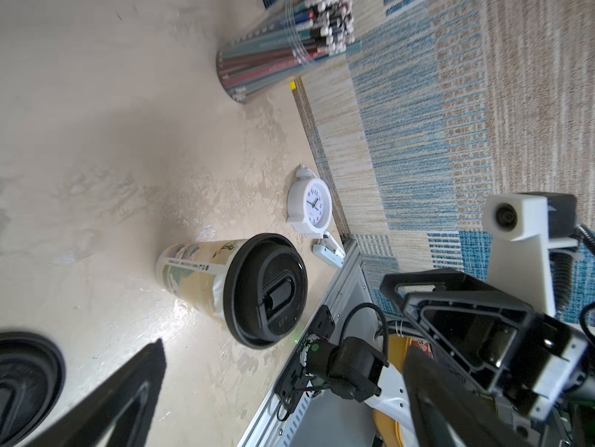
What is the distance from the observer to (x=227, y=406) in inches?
14.61

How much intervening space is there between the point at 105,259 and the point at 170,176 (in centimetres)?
11.6

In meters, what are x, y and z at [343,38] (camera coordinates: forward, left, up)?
(0.289, -0.053, 0.201)

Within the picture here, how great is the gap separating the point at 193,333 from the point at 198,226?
134mm

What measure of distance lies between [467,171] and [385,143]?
155mm

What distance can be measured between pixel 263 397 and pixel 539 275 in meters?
0.408

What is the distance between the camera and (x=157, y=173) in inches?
11.84

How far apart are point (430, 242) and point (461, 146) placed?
0.217 meters

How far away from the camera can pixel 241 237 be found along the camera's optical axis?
40.0 centimetres

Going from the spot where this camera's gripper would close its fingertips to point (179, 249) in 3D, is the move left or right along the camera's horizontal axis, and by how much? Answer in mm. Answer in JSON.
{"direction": "left", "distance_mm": 130}

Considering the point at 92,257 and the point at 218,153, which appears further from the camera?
the point at 218,153

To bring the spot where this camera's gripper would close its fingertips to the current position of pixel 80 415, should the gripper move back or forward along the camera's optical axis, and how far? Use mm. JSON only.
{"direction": "back", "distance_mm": 35}

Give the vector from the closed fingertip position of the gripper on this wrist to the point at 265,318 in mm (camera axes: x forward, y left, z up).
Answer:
(89, 19, -18)

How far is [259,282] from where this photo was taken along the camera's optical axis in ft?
0.607

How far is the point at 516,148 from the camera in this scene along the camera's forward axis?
42.1 cm

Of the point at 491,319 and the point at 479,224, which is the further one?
the point at 479,224

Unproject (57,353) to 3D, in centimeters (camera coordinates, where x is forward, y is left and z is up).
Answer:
(22.4, 22.5, -11.4)

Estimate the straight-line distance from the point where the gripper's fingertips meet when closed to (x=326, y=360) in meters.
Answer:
0.419

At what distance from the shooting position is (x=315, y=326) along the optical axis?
536 millimetres

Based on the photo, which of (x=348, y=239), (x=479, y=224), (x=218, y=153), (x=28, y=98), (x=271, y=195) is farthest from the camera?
(x=348, y=239)

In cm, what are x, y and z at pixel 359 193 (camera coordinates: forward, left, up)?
(62.2, -14.8, 7.0)

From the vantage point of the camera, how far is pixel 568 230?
0.639 ft

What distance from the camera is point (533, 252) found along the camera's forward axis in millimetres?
195

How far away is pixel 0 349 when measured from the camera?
19.4cm

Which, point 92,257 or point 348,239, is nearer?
point 92,257

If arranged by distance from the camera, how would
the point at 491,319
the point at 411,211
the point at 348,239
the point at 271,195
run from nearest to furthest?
the point at 491,319 < the point at 271,195 < the point at 411,211 < the point at 348,239

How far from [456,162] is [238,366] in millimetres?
504
